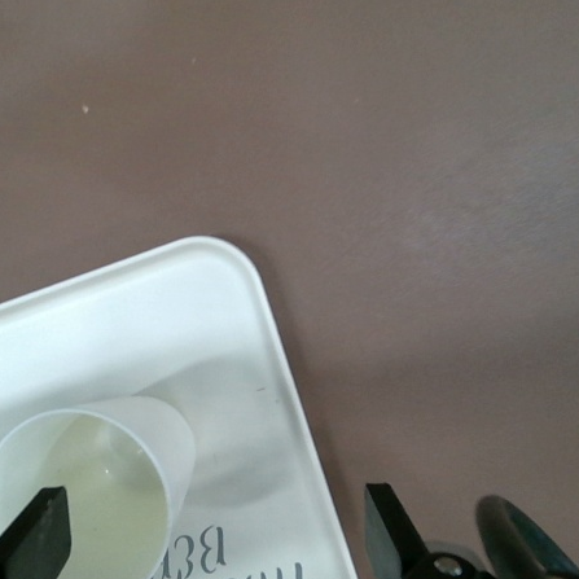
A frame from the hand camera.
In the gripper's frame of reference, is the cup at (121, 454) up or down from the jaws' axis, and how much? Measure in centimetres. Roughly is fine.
3 centimetres down

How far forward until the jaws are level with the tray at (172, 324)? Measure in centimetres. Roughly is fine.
about 11 centimetres

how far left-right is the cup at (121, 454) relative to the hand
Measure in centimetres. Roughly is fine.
6 centimetres to the left

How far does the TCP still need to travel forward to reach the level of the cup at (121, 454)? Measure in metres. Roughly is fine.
about 0.10 metres

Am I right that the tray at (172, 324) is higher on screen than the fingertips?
yes

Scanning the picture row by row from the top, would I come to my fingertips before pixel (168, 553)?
yes

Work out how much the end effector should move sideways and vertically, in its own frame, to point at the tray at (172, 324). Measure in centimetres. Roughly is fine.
3 centimetres to the left / 4 centimetres up

